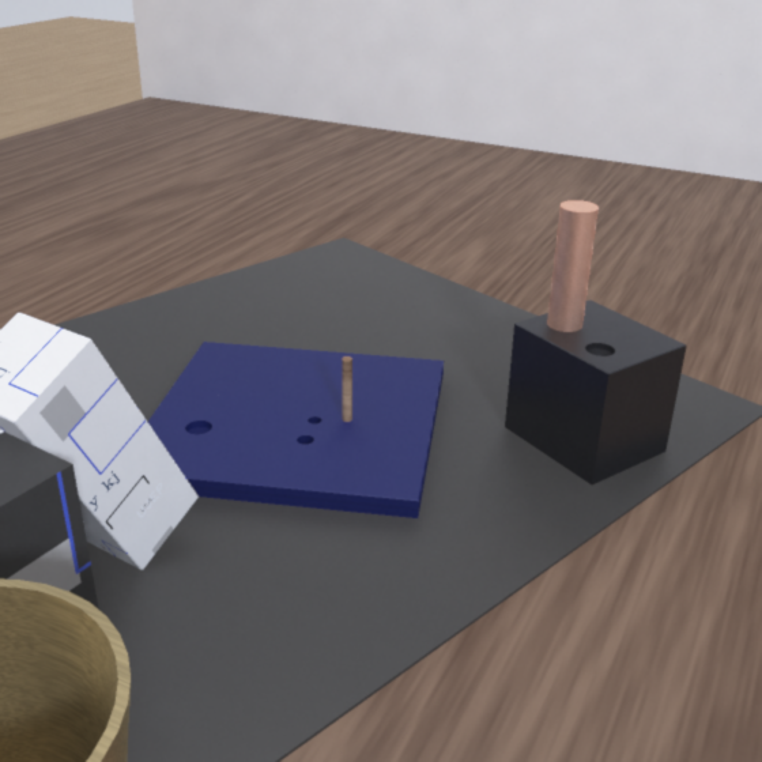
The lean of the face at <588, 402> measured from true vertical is 0°.
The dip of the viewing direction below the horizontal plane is 29°.
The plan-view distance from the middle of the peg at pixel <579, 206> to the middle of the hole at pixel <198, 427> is 19.2 centimetres.
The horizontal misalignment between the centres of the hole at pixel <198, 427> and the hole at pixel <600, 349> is 20.4 centimetres.
